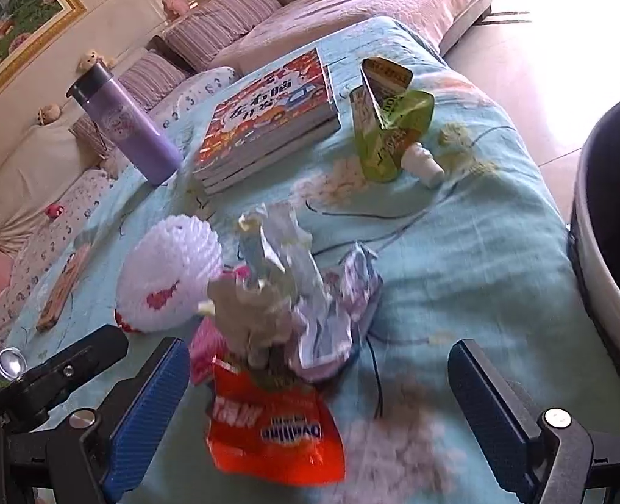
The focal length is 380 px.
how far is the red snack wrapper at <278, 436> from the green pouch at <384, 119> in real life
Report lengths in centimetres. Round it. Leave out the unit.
21
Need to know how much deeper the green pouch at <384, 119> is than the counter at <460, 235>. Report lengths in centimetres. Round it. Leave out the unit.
7
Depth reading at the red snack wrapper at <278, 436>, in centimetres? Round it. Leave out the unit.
14
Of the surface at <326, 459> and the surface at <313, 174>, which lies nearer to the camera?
surface at <326, 459>
